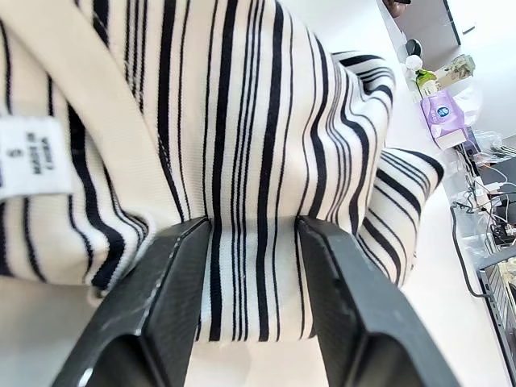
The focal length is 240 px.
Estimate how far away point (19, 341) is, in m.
0.06
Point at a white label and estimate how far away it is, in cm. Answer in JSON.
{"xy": [29, 156], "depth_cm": 6.1}
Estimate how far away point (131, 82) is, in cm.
7.9
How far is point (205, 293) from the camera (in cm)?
9.4
